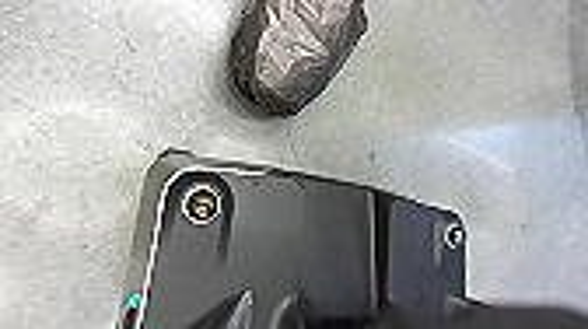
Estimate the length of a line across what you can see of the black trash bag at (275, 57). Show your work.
True span ≈ 23.0 cm
Edge pixels: (232, 57), (344, 57)
Apparent span = 344 - 232 = 112 px
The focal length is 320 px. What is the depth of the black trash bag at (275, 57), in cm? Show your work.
Distance = focal length × true span / apparent span = 320 × 23.0 / 112 = 65.7 cm
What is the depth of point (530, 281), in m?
1.396
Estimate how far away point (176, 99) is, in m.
0.712
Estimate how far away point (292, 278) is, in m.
0.513
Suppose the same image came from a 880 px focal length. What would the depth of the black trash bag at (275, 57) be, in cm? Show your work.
Distance = focal length × true span / apparent span = 880 × 23.0 / 112 = 180.7 cm
